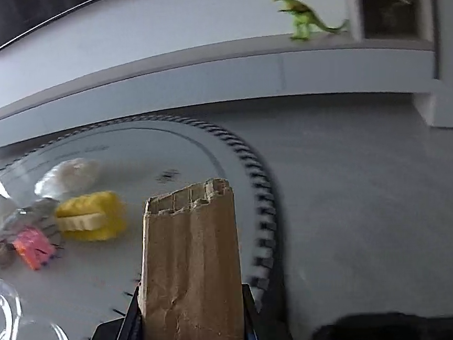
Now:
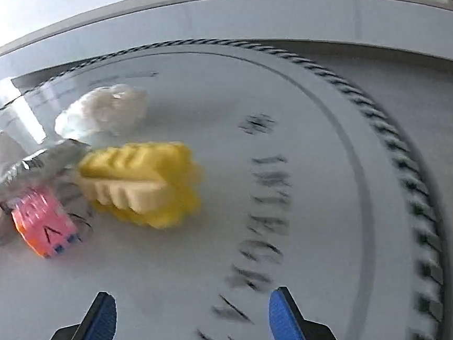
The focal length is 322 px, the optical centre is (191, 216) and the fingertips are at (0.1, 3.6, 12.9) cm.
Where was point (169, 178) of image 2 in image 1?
[105, 210]
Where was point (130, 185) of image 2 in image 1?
[85, 216]
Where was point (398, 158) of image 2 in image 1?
[259, 193]
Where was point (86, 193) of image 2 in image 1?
[60, 228]
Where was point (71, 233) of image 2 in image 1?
[52, 253]
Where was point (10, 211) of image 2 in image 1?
[11, 243]
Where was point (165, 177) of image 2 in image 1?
[103, 209]
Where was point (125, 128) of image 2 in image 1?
[82, 189]
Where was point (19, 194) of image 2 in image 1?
[16, 232]
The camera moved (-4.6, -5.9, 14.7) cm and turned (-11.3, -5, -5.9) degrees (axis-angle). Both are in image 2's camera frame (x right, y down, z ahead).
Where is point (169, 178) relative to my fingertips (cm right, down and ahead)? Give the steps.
Same point in image 1: (105, 210)
Lens distortion: small
Without the rotation = (105, 210) rotated by (11.3, 5, 5.9) degrees = (137, 139)
Shift in y = 139 - 178 = -39 px
Pixels from centre = 139 - 216 = -77 px
Depth = (focal length * move down - pixels from centre * move ahead) / shift = (322 * (-5.9) - (-77) * 14.7) / (-39) = (-1899.8 - (-1131.9)) / (-39) = -767.9 / (-39) = 19.7 cm
Right of the camera = (x - centre x) * depth / focal length = (169 - 191) * 19.7 / 322 = -1.3 cm
Down from the camera = (y - centre y) * depth / focal length = (178 - 216) * 19.7 / 322 = -2.3 cm
From the fingertips = (right, down, depth) - fingertips = (-1.3, -2.3, 19.7) - (0.1, 3.6, 12.9) = (-1.4, -5.9, 6.8) cm
Between the fingers? no
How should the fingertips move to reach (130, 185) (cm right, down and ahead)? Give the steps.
Same point in image 1: (85, 216)
Lens distortion: small
Without the rotation = (85, 216) rotated by (11.3, 5, 5.9) degrees = (117, 143)
Shift in y = 143 - 185 = -42 px
Pixels from centre = 143 - 216 = -73 px
Depth = (focal length * move down - pixels from centre * move ahead) / shift = (322 * (-5.9) - (-73) * 14.7) / (-42) = (-1899.8 - (-1073.1)) / (-42) = -826.7 / (-42) = 19.7 cm
Right of the camera = (x - centre x) * depth / focal length = (130 - 191) * 19.7 / 322 = -3.7 cm
Down from the camera = (y - centre y) * depth / focal length = (185 - 216) * 19.7 / 322 = -1.9 cm
From the fingertips = (right, down, depth) - fingertips = (-3.7, -1.9, 19.7) - (0.1, 3.6, 12.9) = (-3.8, -5.5, 6.8) cm
Between the fingers? no
